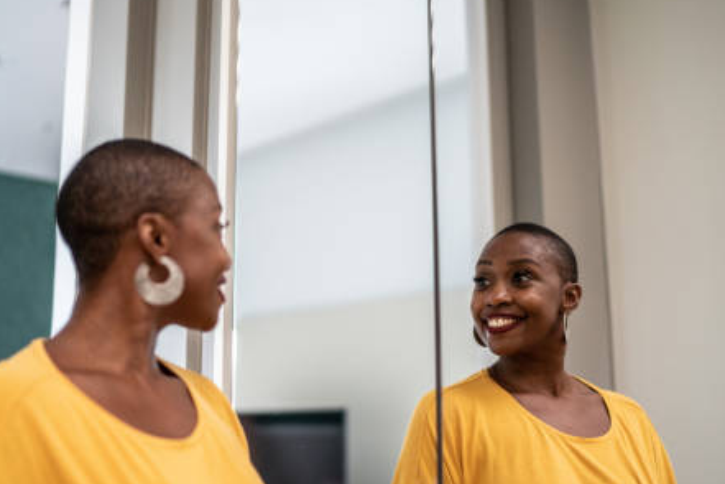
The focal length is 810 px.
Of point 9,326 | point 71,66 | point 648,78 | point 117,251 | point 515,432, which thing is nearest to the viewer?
point 117,251

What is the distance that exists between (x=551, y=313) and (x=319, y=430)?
0.30 metres

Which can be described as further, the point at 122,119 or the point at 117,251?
the point at 122,119

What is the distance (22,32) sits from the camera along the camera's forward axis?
2200 mm

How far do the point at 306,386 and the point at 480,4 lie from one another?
2.15 feet

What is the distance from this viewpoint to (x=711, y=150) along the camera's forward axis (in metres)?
1.30

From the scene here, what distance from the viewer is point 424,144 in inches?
42.8

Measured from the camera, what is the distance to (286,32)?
1.11 meters

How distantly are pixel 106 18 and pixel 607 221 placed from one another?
30.1 inches

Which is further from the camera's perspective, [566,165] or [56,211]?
[566,165]

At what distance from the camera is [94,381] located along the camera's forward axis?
637mm

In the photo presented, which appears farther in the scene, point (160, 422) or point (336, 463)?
point (336, 463)

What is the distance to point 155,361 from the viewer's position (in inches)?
28.3

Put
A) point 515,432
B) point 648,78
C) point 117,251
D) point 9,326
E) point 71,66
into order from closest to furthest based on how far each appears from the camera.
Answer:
point 117,251
point 515,432
point 71,66
point 648,78
point 9,326

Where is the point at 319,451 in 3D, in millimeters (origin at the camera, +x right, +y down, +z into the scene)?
(-48, 236, 914)

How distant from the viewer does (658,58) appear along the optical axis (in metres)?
1.31

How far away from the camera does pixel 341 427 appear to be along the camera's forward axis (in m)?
0.92

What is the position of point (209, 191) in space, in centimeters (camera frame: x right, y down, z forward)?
(-13, -4, 71)

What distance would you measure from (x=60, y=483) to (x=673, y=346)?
93cm

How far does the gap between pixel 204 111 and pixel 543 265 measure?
0.48m

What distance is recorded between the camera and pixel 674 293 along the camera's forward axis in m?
1.23

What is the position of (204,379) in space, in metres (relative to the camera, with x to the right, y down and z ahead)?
(-0.16, 0.13, 0.79)

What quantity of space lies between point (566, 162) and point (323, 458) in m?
0.61
